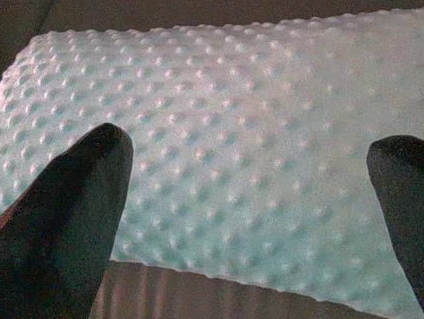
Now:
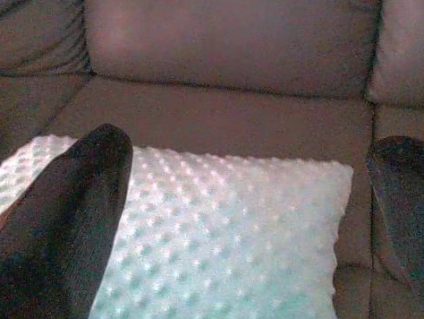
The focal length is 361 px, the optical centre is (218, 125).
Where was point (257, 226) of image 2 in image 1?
[349, 105]
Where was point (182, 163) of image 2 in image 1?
[227, 39]
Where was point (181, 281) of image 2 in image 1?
[263, 188]
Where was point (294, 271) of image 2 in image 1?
hidden
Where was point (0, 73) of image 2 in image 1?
out of view
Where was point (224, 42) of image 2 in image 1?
out of view
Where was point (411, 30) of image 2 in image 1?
out of view
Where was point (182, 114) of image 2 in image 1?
out of view
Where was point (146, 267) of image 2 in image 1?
[214, 176]
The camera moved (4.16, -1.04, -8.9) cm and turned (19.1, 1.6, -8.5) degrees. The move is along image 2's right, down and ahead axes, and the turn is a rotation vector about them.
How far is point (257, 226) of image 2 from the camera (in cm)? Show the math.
In image 1: (349, 105)
Lens distortion: small
With the camera's turn undone = (349, 105) rotated by (-19.1, -1.6, 8.5) degrees = (336, 247)
Parallax in x = 336 - 257 = 79 px
Pixels from centre = 336 - 218 = 118 px
Depth = (focal length * move right - pixels from centre * move ahead) / parallax = (361 * 4.16 - 118 * (-8.9)) / 79 = (1501.76 - (-1050.2)) / 79 = 2551.96 / 79 = 32.3 cm
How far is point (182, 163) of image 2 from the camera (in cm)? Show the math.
In image 1: (227, 39)
Lens distortion: small
With the camera's turn undone = (227, 39) rotated by (-19.1, -1.6, 8.5) degrees = (220, 162)
Parallax in x = 220 - 182 = 38 px
Pixels from centre = 220 - 218 = 2 px
Depth = (focal length * move right - pixels from centre * move ahead) / parallax = (361 * 4.16 - 2 * (-8.9)) / 38 = (1501.76 - (-17.8)) / 38 = 1519.56 / 38 = 40.0 cm
